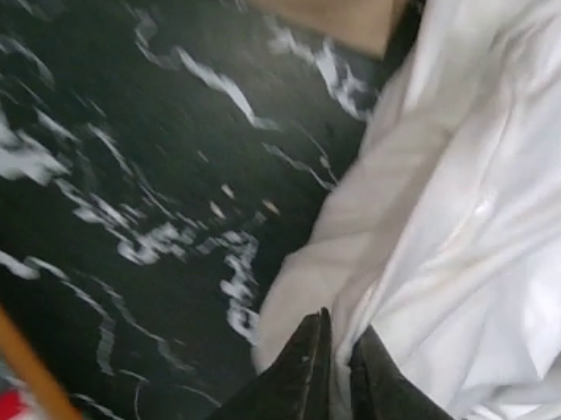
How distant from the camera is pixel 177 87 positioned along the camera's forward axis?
330 millimetres

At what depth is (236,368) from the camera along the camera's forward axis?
35.0 centimetres

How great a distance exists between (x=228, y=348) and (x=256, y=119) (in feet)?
0.416

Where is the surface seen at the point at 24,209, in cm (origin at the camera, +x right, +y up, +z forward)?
(-13.3, 0.0, 34.1)

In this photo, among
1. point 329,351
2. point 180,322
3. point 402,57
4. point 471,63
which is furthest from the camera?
point 180,322

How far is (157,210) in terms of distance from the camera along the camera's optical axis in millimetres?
339

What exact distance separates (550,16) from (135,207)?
9.08 inches

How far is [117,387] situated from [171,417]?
3.5 cm

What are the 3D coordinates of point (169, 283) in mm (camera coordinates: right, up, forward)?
(-59, -40, 344)

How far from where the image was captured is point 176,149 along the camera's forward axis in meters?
0.334

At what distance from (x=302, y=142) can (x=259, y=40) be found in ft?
0.182

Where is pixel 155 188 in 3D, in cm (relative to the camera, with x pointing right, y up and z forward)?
(-6.5, 1.1, 33.7)

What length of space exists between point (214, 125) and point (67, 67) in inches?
3.07

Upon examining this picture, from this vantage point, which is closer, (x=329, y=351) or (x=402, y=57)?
(x=329, y=351)

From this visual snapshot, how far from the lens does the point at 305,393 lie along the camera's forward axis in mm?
96

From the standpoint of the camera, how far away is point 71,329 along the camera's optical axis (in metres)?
0.350

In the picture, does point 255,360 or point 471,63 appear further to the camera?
point 255,360

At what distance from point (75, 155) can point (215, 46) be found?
9.2 cm

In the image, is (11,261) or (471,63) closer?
(471,63)

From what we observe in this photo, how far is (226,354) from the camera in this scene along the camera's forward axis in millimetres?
349

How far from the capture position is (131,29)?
327mm

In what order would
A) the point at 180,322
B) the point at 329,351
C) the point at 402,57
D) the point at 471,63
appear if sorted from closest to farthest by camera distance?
the point at 329,351
the point at 471,63
the point at 402,57
the point at 180,322

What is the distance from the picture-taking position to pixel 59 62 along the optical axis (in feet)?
1.084
